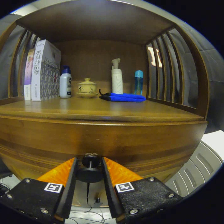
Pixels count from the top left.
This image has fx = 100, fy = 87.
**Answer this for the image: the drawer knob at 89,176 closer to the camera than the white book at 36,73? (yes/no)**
Yes.

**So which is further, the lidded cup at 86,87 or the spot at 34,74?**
I'd go with the lidded cup at 86,87.

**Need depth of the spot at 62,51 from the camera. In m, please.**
Around 0.384 m.

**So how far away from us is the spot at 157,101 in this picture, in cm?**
39.9 cm from the camera.

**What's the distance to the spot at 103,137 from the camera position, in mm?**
That's 135 mm.

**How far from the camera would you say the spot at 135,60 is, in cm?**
45.2 cm or so.

